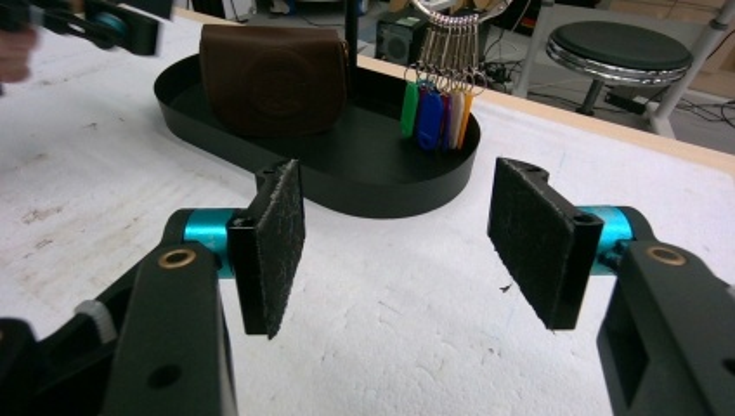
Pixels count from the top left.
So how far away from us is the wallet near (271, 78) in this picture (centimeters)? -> 28.2
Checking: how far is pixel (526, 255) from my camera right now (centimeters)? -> 9.5
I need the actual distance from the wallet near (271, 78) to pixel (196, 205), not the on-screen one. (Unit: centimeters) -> 10.8
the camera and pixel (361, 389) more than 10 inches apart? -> nope
